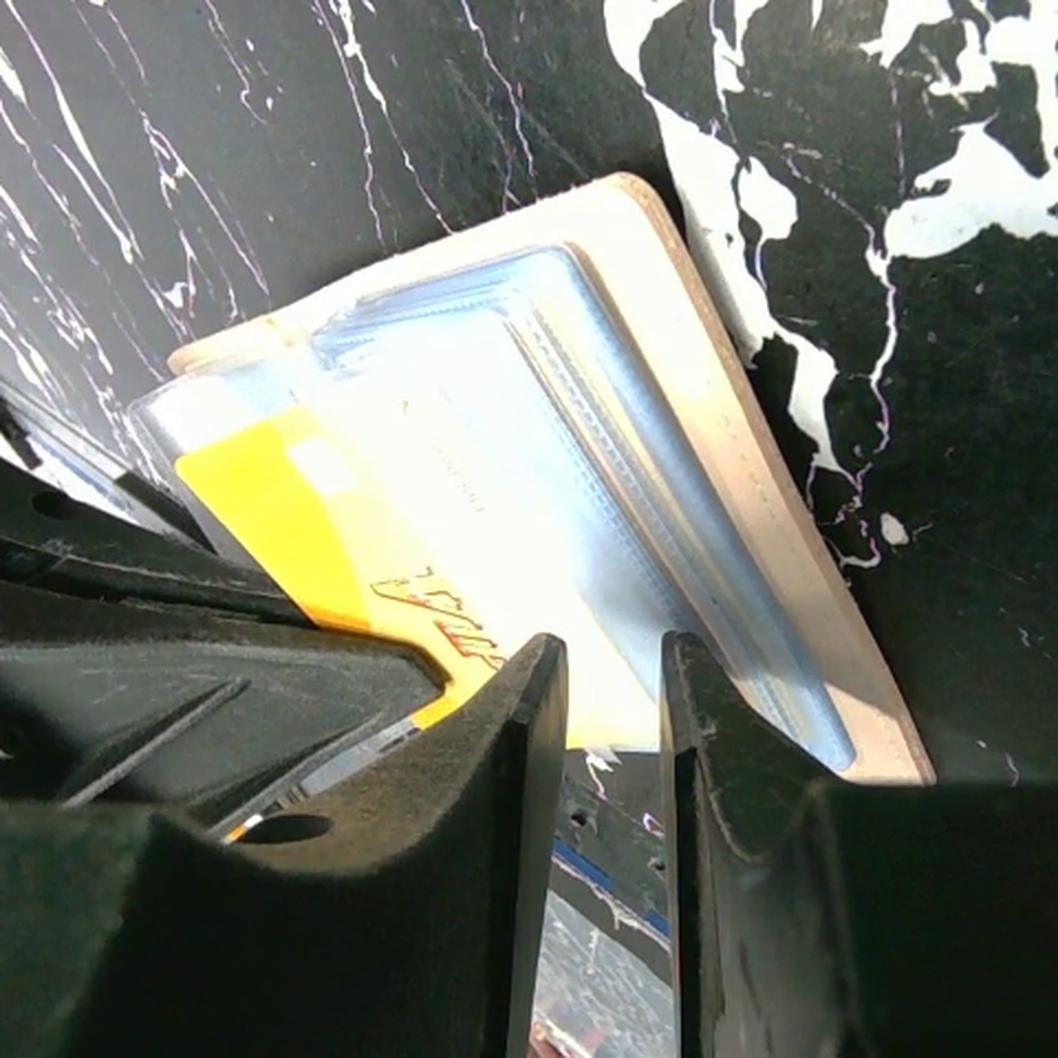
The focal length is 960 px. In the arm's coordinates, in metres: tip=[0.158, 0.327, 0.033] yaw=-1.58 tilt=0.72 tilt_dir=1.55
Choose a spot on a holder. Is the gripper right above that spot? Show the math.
Holder: at (759, 552)
Where the gripper would land: (634, 627)
Gap right in the image ≈ 0.016 m
Gap up in the image ≈ 0.024 m
Image right, in the arm's axes = (cos(yaw), sin(yaw)) = (cos(-1.58), sin(-1.58)) = (-0.009, -1.000)
Image up, in the arm's axes = (-sin(yaw), cos(yaw)) = (1.000, -0.009)
Move = gap right · image right + gap up · image up = 0.016 · (-0.009, -1.000) + 0.024 · (1.000, -0.009) = (0.024, -0.016) m
New position = tip + move = (0.158, 0.327) + (0.024, -0.016) = (0.182, 0.311) m
Distance to move = √(0.024² + (-0.016)²) = 0.029 m
Lined up (within 0.02 m)? 0.029 ≥ 0.02, so no
